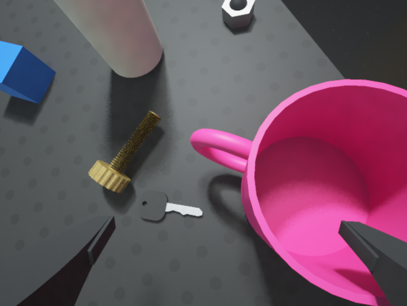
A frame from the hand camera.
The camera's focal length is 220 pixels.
**Is the key at <162, 206> nearer than 30 cm to the camera or not? Write 1 for yes and 0 for no.**
1

**Could you work out the distance between the nut at <238, 16> and the block at <23, 73>? Answer in a sentence.**
A string stretched from the nut at <238, 16> to the block at <23, 73> would measure 19.6 cm.

**How far away from the viewer does the bolt at <115, 170> sit? Answer in a sentence.**
From the viewpoint of this photo, the bolt at <115, 170> is 16.3 cm away.

**How far does the mug at <323, 178> sit from the key at <162, 206>? Answer in a sentence.**
distance from the key at <162, 206> to the mug at <323, 178> is roughly 12.2 cm

**Please determine how far apart the surface at <237, 290> and the surface at <336, 36> are. Answer in a sentence.**
The direct distance between the surface at <237, 290> and the surface at <336, 36> works out to 130.5 cm.

**Camera distance of the mug at <323, 178>? Answer in a sentence.**
From the look of it, the mug at <323, 178> is 15.6 cm from the camera.

**the depth at the nut at <238, 16>? Answer in a sentence.**
The depth of the nut at <238, 16> is 19.1 cm.

